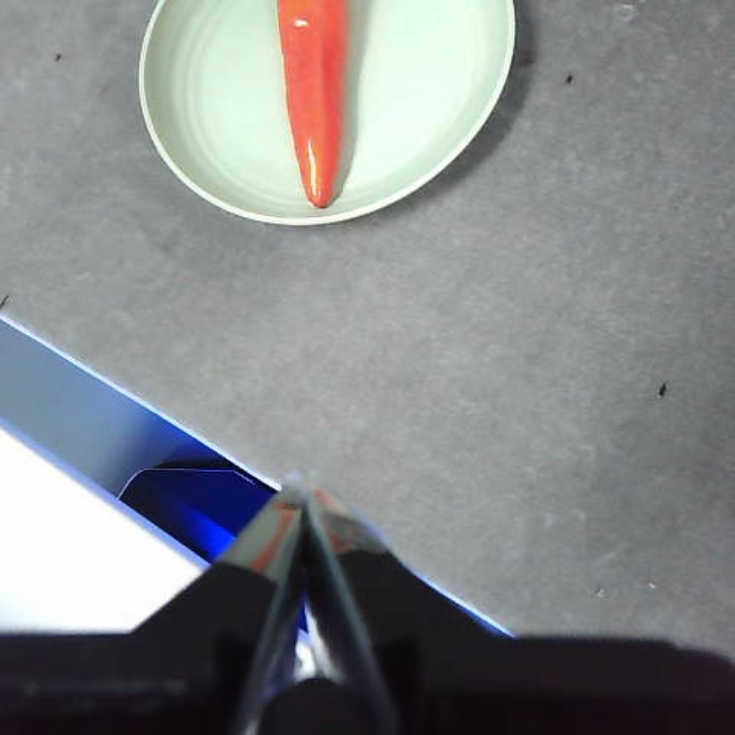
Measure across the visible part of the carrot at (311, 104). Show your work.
Physical span ≈ 2.8 cm
Edges: (288, 104), (342, 104)
Span in the image = 342 − 288 = 54 px
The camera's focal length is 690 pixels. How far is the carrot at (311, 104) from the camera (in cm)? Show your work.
Distance from the camera = focal length × physical span ÷ span in the image = 690 × 2.8 ÷ 54 = 35.8 cm
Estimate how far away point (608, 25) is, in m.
0.356
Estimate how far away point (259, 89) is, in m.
0.390
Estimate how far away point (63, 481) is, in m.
0.365
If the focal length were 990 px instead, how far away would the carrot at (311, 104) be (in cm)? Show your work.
Distance from the camera = focal length × physical span ÷ span in the image = 990 × 2.8 ÷ 54 = 51.3 cm
